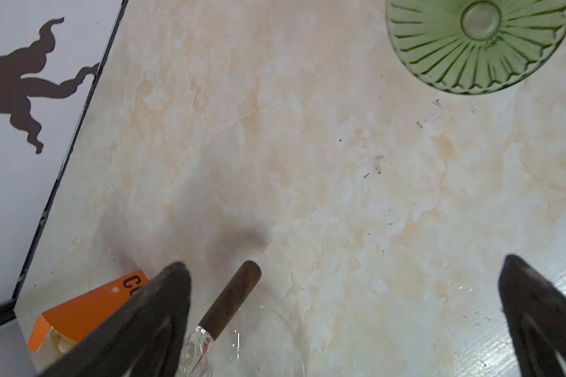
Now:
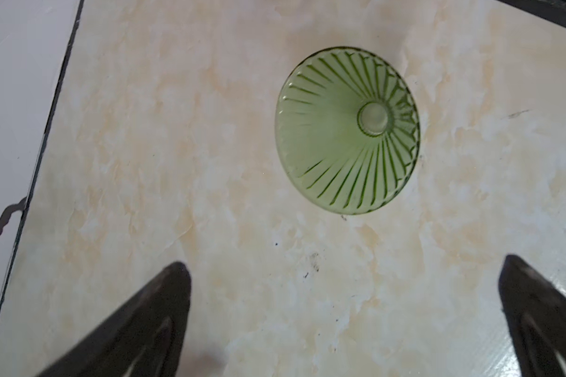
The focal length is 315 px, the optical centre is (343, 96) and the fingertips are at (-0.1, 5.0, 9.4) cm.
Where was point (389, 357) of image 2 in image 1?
[440, 268]
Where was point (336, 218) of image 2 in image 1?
[411, 124]
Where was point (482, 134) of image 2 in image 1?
out of view
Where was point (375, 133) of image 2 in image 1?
[477, 38]
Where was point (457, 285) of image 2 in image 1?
[535, 213]
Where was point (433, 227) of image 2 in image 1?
[522, 149]
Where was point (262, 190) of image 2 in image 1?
[334, 84]
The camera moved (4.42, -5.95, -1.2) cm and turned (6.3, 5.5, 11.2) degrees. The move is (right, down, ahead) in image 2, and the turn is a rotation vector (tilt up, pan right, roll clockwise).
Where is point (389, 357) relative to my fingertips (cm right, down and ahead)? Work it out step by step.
Same point in image 1: (440, 268)
Lens distortion: small, but non-square pixels can throw off triangulation
Depth by eye ≈ 26.6 cm
Right of the camera ≈ 3.9 cm
Down from the camera ≈ 20.7 cm
From the fingertips = (right, down, depth) − fingertips = (3.9, 20.7, 26.6) − (-0.1, 5.0, 9.4) = (4.0, 15.7, 17.2) cm
Would closing now pinch that exact spot? no
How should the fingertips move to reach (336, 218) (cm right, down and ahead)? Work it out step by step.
Same point in image 1: (411, 124)
Lens distortion: small, but non-square pixels can throw off triangulation
Depth by eye ≈ 28.2 cm
Right of the camera ≈ -0.7 cm
Down from the camera ≈ 10.2 cm
From the fingertips = (right, down, depth) − fingertips = (-0.7, 10.2, 28.2) − (-0.1, 5.0, 9.4) = (-0.6, 5.2, 18.8) cm
Would closing now pinch that exact spot? no
